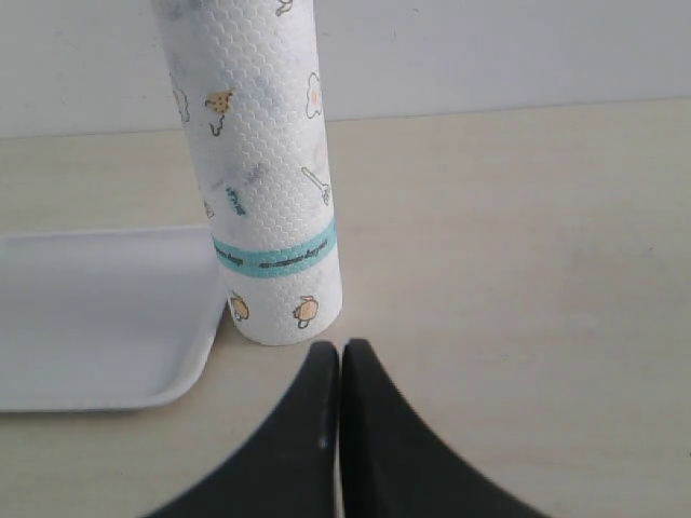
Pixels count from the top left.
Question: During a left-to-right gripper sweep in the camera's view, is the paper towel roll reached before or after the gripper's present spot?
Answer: before

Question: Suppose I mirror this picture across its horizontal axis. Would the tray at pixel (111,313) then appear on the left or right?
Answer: left

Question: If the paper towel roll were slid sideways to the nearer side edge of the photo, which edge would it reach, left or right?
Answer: left

